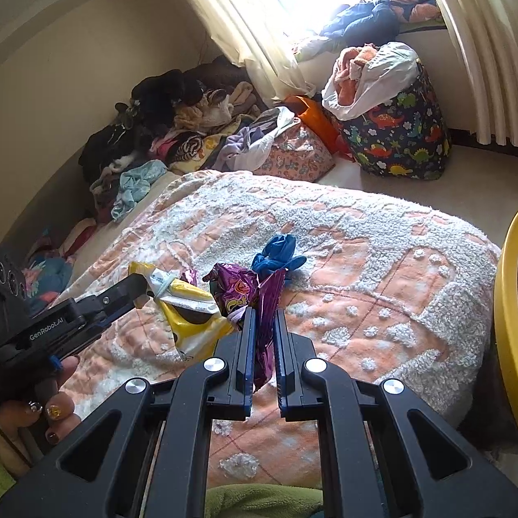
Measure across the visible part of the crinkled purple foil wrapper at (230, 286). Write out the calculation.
Physical span ≈ 2.9 cm
Endpoints: (213, 296), (255, 272)
Span in the image = √((255 - 213)² + (296 - 272)²) = 48 px
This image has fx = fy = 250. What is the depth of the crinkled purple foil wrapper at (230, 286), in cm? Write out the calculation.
Distance = focal length × physical span / span in the image = 250 × 2.9 / 48 = 15.1 cm
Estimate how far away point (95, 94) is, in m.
1.54
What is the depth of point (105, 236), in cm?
110.9
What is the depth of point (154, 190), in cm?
114.3
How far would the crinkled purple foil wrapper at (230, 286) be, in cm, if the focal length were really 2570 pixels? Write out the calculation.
Distance = focal length × physical span / span in the image = 2570 × 2.9 / 48 = 155.3 cm
